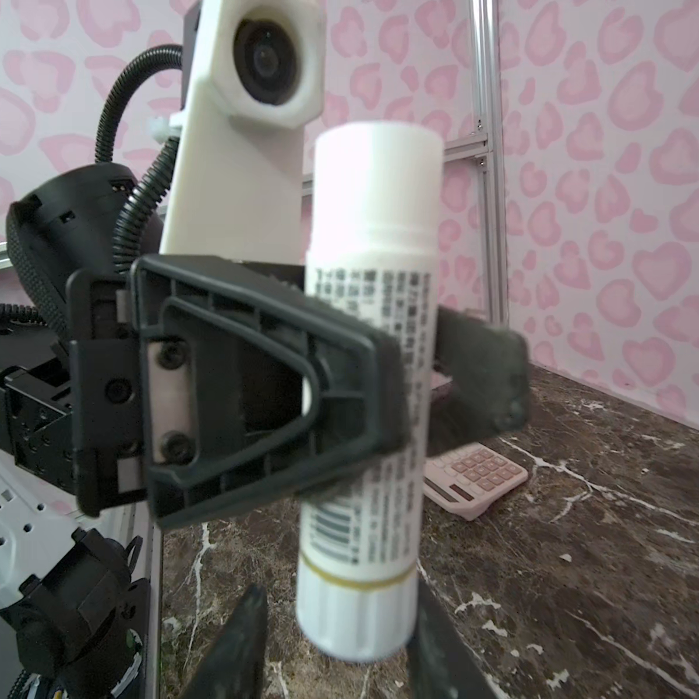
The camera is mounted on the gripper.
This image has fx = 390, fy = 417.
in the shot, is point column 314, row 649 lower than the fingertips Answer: Yes.
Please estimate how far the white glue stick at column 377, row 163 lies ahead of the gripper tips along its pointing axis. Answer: Roughly 0.008 meters.
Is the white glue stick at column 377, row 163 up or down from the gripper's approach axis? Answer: Up.
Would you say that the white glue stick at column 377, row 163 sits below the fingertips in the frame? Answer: No.
